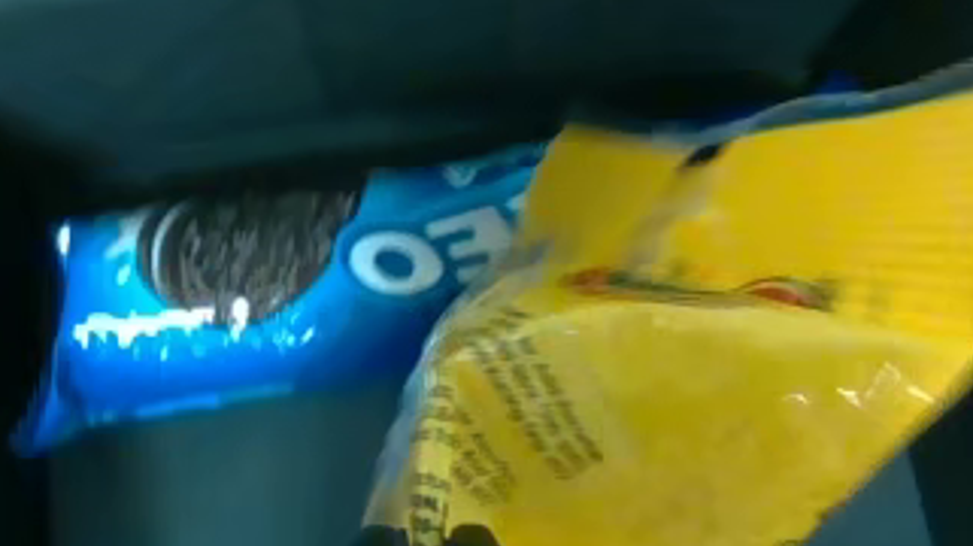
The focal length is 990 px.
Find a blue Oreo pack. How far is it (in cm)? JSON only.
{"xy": [259, 292], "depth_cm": 19.0}
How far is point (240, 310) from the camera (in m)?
0.189
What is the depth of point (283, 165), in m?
0.232
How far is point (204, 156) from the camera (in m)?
0.230
